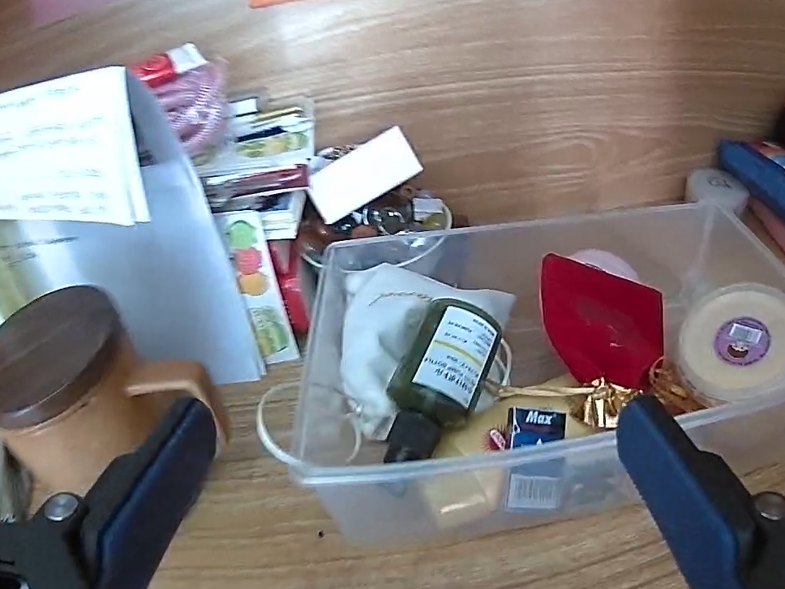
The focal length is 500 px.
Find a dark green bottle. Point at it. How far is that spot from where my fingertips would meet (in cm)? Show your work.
Where the fingertips would meet: at (417, 391), depth ≈ 13.1 cm
Dark green bottle: at (438, 382), depth ≈ 21.0 cm
Ahead = object depth − fingertip depth = 21.0 − 13.1 = 7.9 cm
Right of the fingertips ≈ 0.9 cm
Down from the fingertips ≈ 1.7 cm
Straight-line distance = √(ahead² + right² + down²) = √(7.9² + 0.9² + 1.7²) = 8.1 cm
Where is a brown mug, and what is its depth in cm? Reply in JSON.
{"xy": [63, 386], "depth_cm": 15.4}
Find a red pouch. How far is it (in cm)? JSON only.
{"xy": [604, 324], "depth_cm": 22.5}
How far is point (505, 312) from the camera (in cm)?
30.2
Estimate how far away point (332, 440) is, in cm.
21.1
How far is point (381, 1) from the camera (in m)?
0.320
